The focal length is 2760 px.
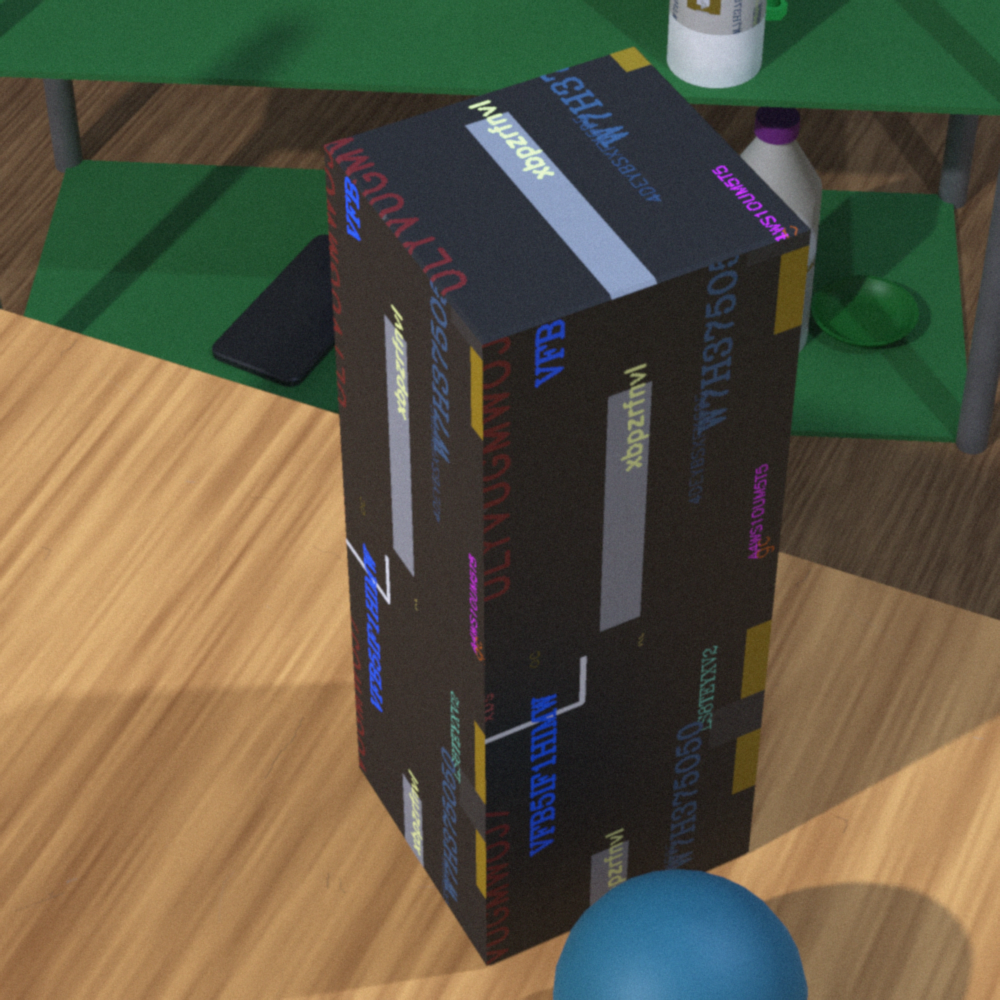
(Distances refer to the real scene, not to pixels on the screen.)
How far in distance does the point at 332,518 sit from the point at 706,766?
6.35 inches

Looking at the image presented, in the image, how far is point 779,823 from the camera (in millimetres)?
687

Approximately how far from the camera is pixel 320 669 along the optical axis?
28.50 inches

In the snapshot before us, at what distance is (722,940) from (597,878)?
0.215ft

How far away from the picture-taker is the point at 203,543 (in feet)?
2.48

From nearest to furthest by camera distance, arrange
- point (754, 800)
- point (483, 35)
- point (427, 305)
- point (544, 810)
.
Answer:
point (427, 305)
point (544, 810)
point (754, 800)
point (483, 35)

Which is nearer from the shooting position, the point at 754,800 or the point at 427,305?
the point at 427,305

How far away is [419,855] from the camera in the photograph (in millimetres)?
676

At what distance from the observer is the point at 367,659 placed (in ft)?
2.16

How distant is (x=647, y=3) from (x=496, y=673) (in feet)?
4.16

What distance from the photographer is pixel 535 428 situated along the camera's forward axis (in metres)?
0.54

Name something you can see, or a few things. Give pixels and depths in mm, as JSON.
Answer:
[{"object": "box", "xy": [561, 483], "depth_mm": 555}]

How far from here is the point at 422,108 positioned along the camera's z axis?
219.2 centimetres

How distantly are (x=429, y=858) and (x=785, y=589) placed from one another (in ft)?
0.45

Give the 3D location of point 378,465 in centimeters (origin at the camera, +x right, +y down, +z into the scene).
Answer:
(-2.6, -0.7, 60.0)

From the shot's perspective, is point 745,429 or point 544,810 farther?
point 544,810

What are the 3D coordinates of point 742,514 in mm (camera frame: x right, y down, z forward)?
(52, 3, 591)

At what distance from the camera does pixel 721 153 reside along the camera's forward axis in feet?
1.83
